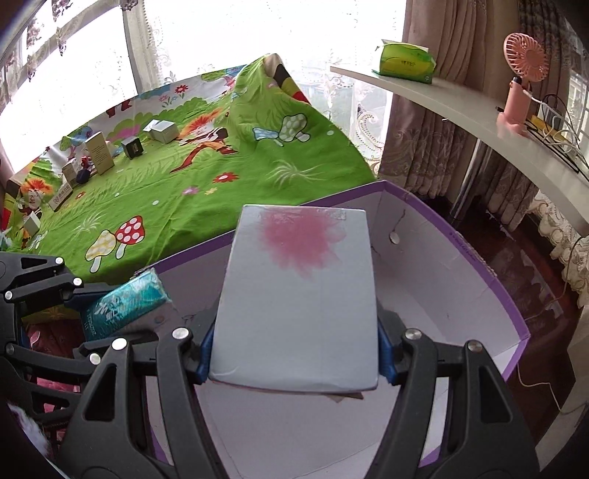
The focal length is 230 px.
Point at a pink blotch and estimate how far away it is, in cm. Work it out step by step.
Position in the image: (300, 237)
Opposite edges: (262, 242), (337, 242)
Size in the image = 337 − 262 = 75 px
Physical size ≈ 3.4 cm
Depth = focal length × physical size ÷ size in the image = 230 × 3.4 ÷ 75 = 10.4 cm
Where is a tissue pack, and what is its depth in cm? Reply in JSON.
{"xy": [405, 61], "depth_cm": 34.9}
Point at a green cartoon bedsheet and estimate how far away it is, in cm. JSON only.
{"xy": [206, 184], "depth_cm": 28.4}
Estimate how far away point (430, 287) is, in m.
0.221
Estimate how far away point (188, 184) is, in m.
0.290
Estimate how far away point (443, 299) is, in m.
0.201
